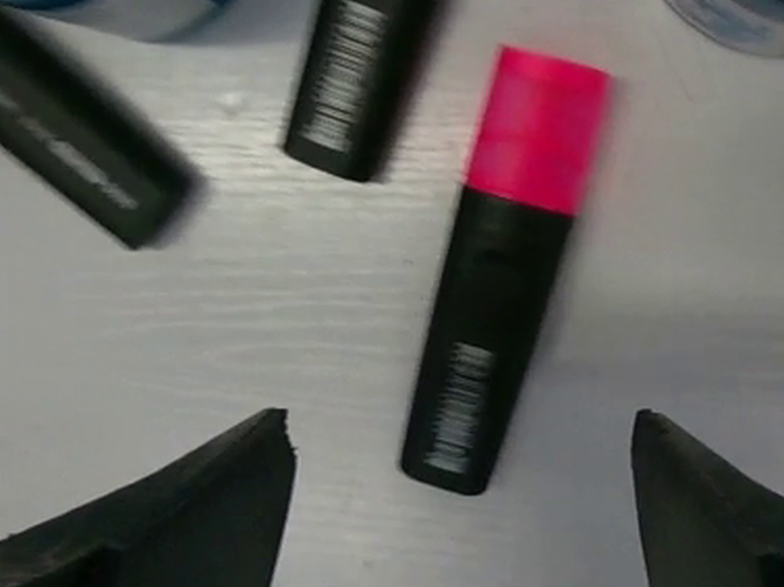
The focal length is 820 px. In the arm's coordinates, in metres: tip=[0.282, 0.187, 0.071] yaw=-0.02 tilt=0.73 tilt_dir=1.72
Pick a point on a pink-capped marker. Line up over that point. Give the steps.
Pink-capped marker: pixel (505, 262)
Going straight down, the gripper lands at: (494, 384)
Error right in the image ~ 0.002 m
Error up in the image ~ 0.028 m
Image right, in the arm's axes = (cos(yaw), sin(yaw)) = (cos(-0.02), sin(-0.02)) = (1.000, -0.020)
Image up, in the arm's axes = (-sin(yaw), cos(yaw)) = (0.020, 1.000)
Move = error right * image right + error up * image up = 0.002 * (1.000, -0.020) + 0.028 * (0.020, 1.000) = (0.003, 0.028) m
Goal = tip + move = (0.282, 0.187) + (0.003, 0.028) = (0.285, 0.215) m
Length of the move = sqrt(0.003**2 + 0.028**2) = 0.028 m
Lined up to begin with (within 0.02 m)? 0.028 >= 0.02, so no
